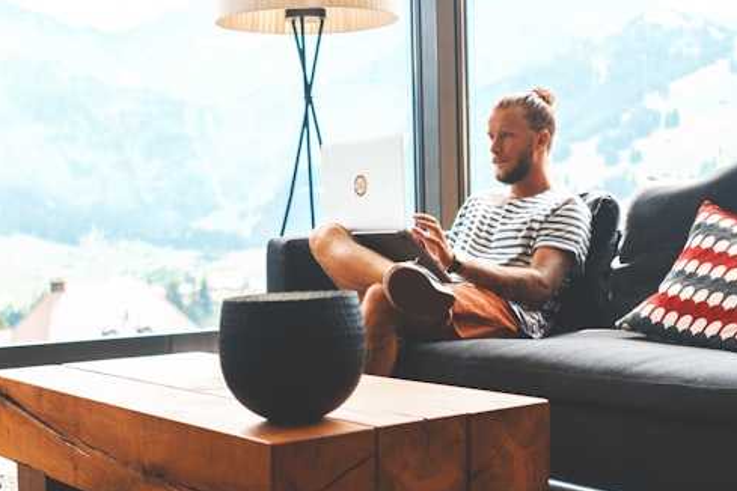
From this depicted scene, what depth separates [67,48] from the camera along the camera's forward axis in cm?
428

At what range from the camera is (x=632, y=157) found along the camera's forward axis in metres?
4.21

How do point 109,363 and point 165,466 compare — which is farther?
point 109,363

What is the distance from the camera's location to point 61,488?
228cm

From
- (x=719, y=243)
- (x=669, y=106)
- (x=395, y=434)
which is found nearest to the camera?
(x=395, y=434)

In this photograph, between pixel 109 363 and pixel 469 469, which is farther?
pixel 109 363

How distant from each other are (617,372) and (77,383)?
3.62 ft

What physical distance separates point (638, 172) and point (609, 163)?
15cm

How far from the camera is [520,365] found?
259cm

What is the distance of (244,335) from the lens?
1.68 metres

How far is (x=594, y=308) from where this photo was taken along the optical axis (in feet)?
10.4

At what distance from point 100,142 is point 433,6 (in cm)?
149

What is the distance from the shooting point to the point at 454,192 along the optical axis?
479cm

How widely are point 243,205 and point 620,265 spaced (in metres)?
1.96

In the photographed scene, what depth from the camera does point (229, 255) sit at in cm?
461

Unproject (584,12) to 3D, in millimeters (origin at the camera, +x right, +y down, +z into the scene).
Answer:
(833, -893, 4420)

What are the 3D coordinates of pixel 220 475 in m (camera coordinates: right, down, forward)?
(-0.22, 0.34, 1.63)

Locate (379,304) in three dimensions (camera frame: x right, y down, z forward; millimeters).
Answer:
(27, 153, 2859)

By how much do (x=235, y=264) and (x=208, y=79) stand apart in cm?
75

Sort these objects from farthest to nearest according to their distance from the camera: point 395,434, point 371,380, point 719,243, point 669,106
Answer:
point 669,106 → point 719,243 → point 371,380 → point 395,434

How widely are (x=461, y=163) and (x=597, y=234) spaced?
67.2 inches

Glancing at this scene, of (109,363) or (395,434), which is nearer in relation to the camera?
(395,434)

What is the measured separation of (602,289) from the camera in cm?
317
